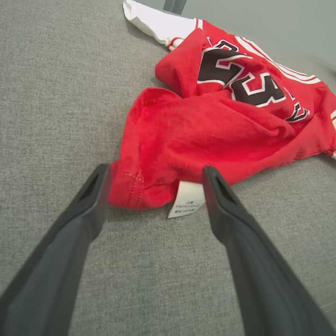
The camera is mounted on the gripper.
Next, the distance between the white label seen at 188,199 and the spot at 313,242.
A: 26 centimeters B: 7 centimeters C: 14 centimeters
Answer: C
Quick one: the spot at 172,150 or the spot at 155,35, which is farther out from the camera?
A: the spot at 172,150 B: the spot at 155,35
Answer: B
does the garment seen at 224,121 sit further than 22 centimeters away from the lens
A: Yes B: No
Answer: B
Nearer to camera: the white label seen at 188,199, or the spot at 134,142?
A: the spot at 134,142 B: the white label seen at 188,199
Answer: A
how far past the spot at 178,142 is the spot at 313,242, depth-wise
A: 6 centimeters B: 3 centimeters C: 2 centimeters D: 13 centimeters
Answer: A
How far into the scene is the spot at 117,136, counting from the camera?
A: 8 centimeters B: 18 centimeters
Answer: B
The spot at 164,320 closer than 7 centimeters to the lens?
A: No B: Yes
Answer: A
